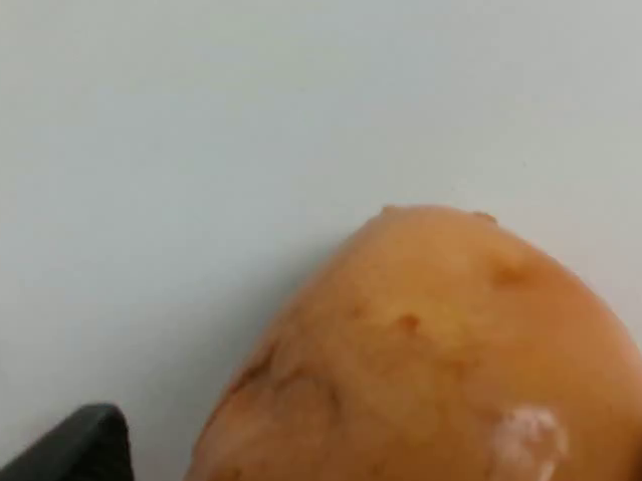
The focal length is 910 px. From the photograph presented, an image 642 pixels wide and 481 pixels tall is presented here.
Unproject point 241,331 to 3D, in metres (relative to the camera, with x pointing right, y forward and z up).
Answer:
(-0.015, 0.171, -0.017)

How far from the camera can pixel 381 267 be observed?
0.114m

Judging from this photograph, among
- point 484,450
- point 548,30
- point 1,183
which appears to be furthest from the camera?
point 1,183

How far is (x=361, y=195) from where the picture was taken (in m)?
0.163

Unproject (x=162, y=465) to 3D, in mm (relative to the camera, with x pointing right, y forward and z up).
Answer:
(-30, 177, -43)

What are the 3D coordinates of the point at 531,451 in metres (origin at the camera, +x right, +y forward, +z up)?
(0.023, 0.099, -0.023)

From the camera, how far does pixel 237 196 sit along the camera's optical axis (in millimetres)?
170

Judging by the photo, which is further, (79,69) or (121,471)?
(79,69)

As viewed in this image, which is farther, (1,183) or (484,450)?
(1,183)

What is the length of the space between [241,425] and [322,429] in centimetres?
1.5

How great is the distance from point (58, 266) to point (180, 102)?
0.134 feet

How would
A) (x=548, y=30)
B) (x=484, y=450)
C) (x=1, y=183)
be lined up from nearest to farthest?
(x=484, y=450), (x=548, y=30), (x=1, y=183)

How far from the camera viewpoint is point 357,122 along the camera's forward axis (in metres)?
0.163

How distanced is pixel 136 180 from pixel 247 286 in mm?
30

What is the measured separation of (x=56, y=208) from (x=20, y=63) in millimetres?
30

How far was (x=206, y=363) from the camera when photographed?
0.569ft

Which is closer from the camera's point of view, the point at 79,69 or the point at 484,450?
the point at 484,450

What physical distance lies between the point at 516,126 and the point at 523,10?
0.065ft

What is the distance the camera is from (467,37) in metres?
0.157

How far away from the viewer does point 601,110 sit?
5.90 inches

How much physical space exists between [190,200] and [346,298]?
0.224 feet

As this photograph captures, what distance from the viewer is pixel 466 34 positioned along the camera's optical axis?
0.157 m

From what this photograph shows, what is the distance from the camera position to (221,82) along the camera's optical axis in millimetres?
171
